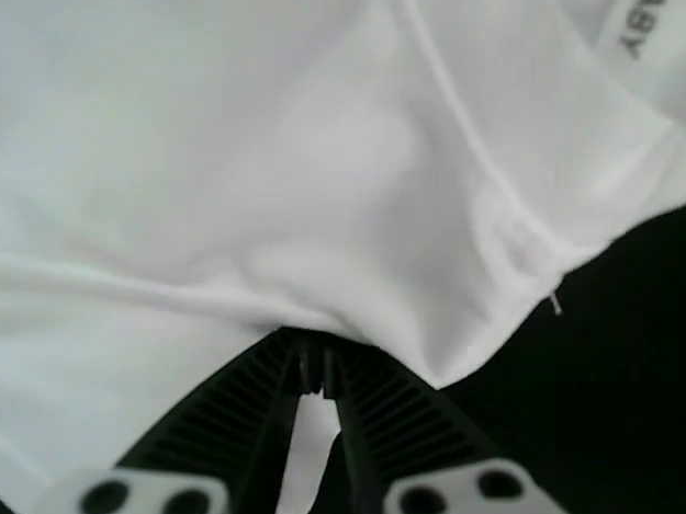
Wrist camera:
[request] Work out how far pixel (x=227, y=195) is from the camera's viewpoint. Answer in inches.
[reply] 4.2 inches
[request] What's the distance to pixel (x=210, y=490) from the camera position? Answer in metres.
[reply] 0.096 metres
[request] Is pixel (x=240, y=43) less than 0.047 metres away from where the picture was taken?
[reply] no
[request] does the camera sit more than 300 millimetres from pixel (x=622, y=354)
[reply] no
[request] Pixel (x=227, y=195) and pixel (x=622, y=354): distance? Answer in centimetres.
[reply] 10.3 centimetres
